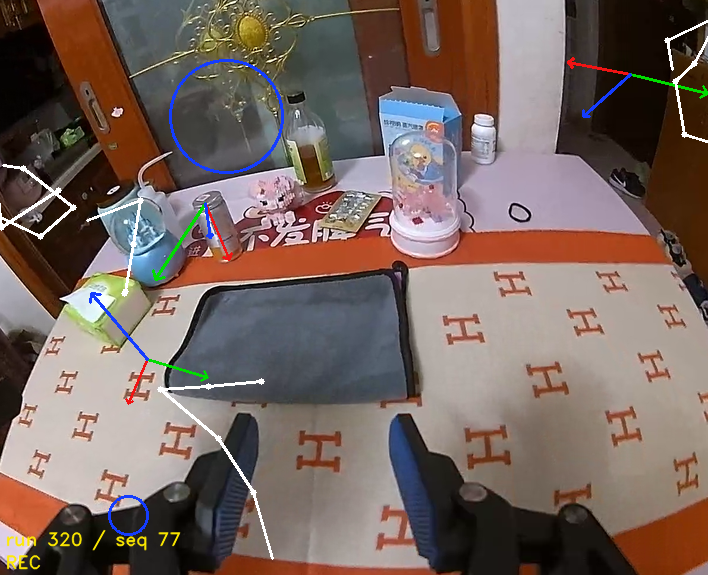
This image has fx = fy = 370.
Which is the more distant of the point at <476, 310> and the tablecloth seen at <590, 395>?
The point at <476, 310>.

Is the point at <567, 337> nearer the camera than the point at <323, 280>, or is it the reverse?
The point at <567, 337>.

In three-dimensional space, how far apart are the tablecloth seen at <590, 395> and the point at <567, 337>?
3.3 in.

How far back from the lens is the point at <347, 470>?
12.9 in.

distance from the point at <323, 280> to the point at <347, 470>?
10.3 in.

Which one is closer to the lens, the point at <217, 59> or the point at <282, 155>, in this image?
The point at <217, 59>.

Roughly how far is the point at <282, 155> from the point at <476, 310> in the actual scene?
24.7 in.

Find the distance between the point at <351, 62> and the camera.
26.5 in.

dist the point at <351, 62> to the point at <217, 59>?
11.2 in.

